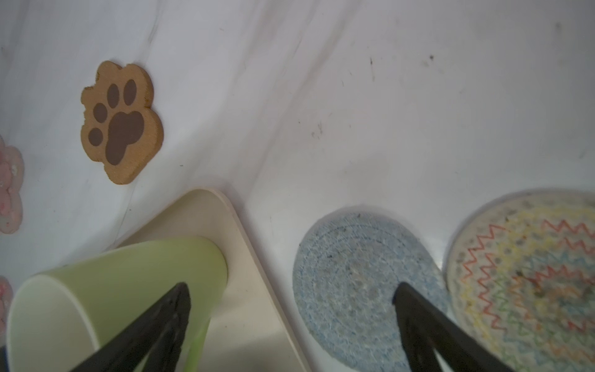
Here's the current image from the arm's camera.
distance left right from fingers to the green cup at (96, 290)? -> 91 millimetres to the left
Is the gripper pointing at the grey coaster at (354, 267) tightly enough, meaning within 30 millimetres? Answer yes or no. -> no
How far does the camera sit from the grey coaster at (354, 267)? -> 155 millimetres
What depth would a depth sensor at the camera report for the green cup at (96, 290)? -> 99 millimetres
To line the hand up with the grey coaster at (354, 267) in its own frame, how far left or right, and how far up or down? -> 50 millimetres to the right, 39 millimetres down
